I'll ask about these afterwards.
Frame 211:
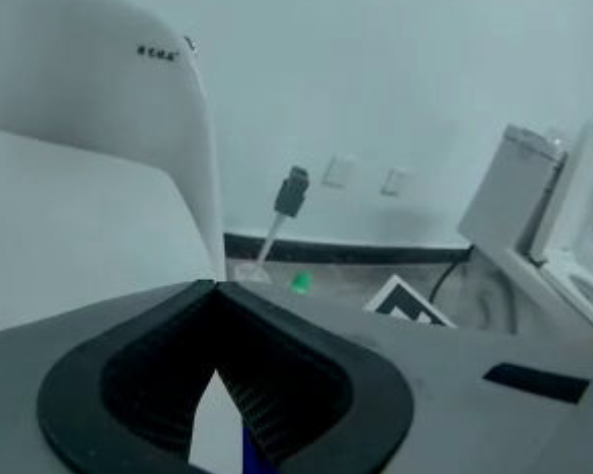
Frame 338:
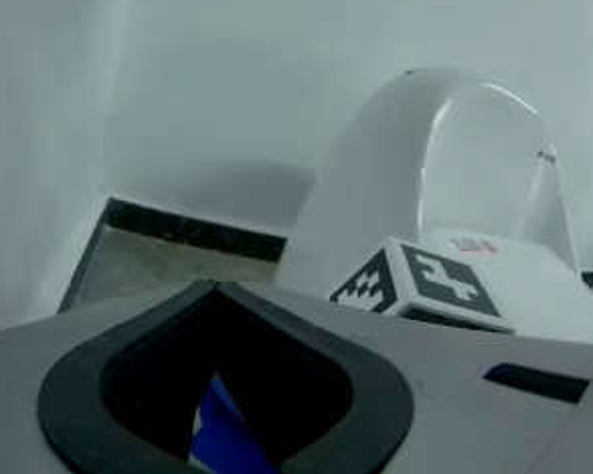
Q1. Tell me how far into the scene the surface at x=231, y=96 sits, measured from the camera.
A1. 57.6 cm.

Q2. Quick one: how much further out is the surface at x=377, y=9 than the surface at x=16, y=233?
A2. 23.9 cm.

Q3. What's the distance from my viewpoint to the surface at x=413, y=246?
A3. 19.6 cm.

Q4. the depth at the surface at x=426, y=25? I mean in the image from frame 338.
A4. 57.3 cm.

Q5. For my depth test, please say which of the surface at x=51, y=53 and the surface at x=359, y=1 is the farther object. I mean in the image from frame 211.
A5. The surface at x=359, y=1.

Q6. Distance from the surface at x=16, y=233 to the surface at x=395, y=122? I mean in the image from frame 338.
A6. 48.1 cm.

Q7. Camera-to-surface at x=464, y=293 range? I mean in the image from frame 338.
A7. 17.3 cm.

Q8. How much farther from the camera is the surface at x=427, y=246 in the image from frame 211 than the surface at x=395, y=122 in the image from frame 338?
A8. 106.8 cm.

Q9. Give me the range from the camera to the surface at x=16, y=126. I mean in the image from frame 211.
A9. 24.8 cm.

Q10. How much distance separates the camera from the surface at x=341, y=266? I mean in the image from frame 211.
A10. 124.0 cm.

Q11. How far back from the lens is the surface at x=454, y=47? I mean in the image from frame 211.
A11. 84.2 cm.

